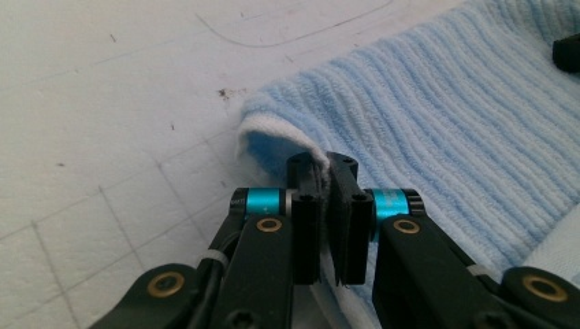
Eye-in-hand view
### What distance is the towel @ (x=423, y=117) from the camera at? Round it.
About 15 centimeters.

### Measure the towel @ (x=423, y=117) to the surface at (x=558, y=177), straight line. Round it.
About 7 centimeters.

### farther from camera: the surface at (x=127, y=158) or the surface at (x=558, y=177)?
The surface at (x=558, y=177).

### Judging by depth only, is the surface at (x=497, y=30) nearer to the viewer than the surface at (x=211, y=132)?
No.

### Where along the depth axis is the surface at (x=152, y=228), counting from the camera? Round it.
About 10 centimeters.

